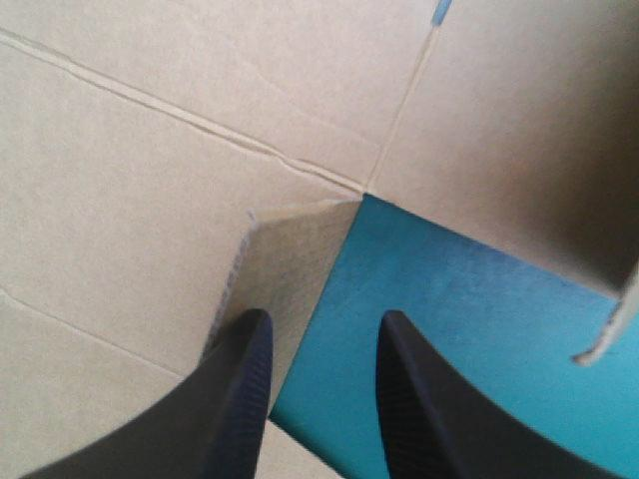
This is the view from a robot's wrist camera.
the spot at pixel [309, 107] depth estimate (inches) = 7
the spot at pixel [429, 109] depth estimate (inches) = 7
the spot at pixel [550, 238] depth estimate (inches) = 7
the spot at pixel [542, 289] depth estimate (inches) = 7
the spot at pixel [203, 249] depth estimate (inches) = 8
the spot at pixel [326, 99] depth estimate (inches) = 7
